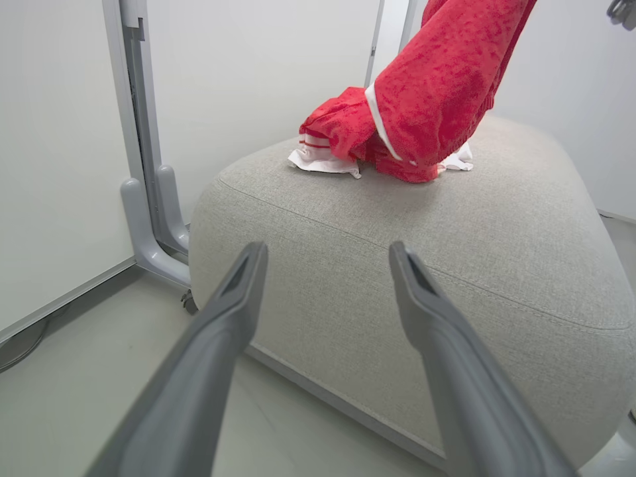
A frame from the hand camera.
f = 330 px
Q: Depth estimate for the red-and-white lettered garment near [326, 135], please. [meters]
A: Roughly 0.396 m.
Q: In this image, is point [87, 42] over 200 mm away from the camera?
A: Yes.
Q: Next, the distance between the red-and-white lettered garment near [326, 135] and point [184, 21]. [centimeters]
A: Roughly 41.8 cm.
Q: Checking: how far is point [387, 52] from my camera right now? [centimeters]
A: Roughly 132.9 cm.
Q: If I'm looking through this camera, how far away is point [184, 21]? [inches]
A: Roughly 23.0 in.
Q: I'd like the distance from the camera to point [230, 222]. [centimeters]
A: Roughly 41.3 cm.
